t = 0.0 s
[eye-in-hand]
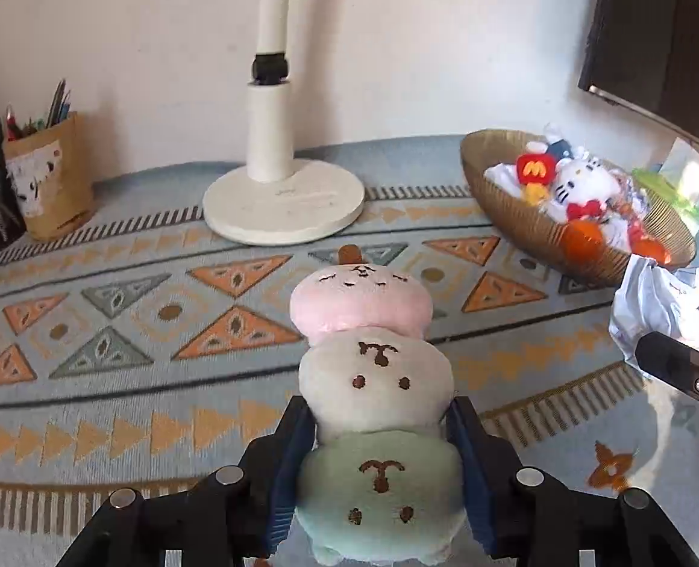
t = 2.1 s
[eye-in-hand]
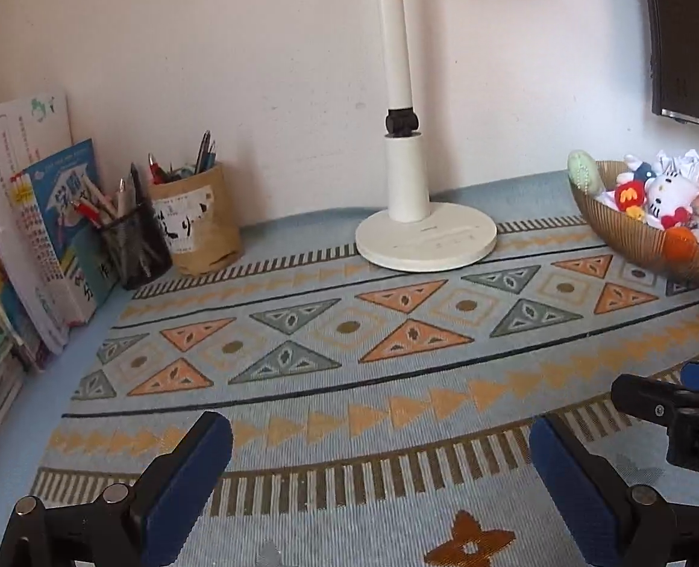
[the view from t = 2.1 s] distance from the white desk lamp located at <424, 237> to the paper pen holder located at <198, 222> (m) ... 0.252
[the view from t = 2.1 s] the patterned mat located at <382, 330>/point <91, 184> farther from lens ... point <91, 184>
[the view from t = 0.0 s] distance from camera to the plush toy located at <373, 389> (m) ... 0.102
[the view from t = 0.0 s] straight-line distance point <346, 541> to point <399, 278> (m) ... 0.094
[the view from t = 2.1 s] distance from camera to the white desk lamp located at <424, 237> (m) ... 0.383
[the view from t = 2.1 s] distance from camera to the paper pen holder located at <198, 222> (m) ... 0.394
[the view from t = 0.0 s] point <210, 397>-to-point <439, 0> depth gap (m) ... 0.141
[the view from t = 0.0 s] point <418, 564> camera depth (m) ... 0.130
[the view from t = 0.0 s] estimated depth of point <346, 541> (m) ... 0.078
